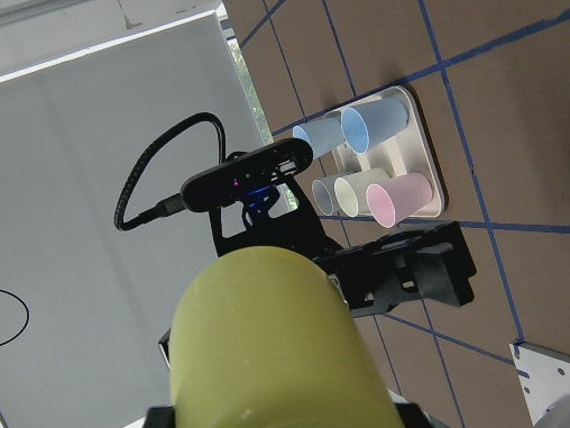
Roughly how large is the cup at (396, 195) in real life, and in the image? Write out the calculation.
Actual span ≈ 9.9 cm
Opposite edges: (371, 211), (425, 178)
Span in pixels = √((425 - 371)² + (211 - 178)²) = 63 px
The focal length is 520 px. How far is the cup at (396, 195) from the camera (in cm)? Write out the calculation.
Distance from the camera = focal length · actual span / span in pixels = 520 · 9.9 / 63 = 81.7 cm
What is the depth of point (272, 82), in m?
1.252
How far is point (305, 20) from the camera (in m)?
0.986
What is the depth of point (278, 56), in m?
1.153
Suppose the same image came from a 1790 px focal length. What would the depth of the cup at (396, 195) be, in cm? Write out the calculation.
Distance from the camera = focal length · actual span / span in pixels = 1790 · 9.9 / 63 = 281.3 cm
